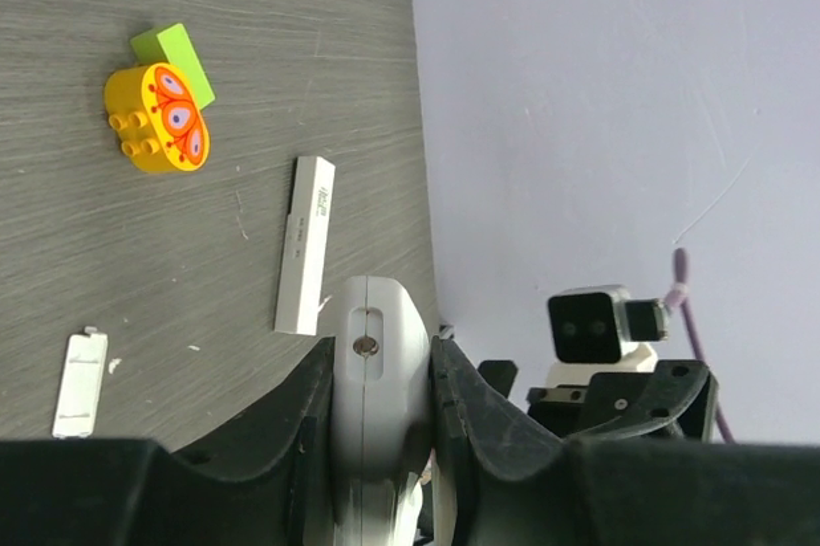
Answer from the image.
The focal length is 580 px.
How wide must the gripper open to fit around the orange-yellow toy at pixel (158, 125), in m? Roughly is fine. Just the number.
0.05
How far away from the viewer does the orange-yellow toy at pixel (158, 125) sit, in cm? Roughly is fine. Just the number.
33
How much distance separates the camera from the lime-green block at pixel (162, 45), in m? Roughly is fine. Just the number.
0.33
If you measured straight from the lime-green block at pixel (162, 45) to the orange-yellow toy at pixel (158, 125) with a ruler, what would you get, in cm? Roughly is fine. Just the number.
5
